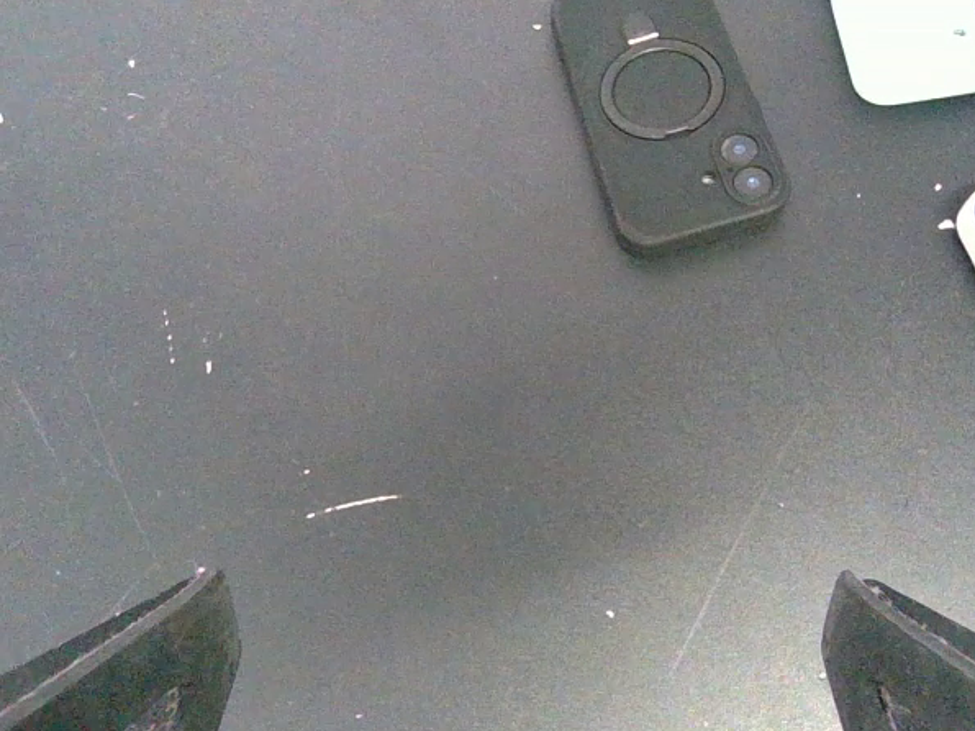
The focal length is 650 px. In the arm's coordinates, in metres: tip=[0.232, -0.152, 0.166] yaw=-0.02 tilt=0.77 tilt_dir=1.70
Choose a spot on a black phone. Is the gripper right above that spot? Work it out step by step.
Black phone: at (679, 140)
Going straight down, the gripper lands at: (592, 607)
Gap right in the picture ~ 0.044 m
Gap up in the picture ~ 0.195 m
Picture right, in the arm's axes = (cos(yaw), sin(yaw)) = (cos(-0.02), sin(-0.02)) = (1.000, -0.020)
Picture up, in the arm's axes = (-sin(yaw), cos(yaw)) = (0.020, 1.000)
Move = gap right * picture right + gap up * picture up = 0.044 * (1.000, -0.020) + 0.195 * (0.020, 1.000) = (0.048, 0.194) m
New position = tip + move = (0.232, -0.152) + (0.048, 0.194) = (0.280, 0.042) m
Distance to move = sqrt(0.048**2 + 0.194**2) = 0.200 m
Lined up (within 0.02 m)? 0.200 >= 0.02, so no
